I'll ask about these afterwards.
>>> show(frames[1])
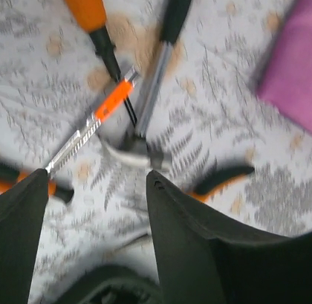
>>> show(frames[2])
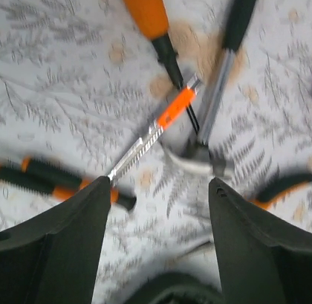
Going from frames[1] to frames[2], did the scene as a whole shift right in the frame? yes
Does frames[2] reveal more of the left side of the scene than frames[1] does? yes
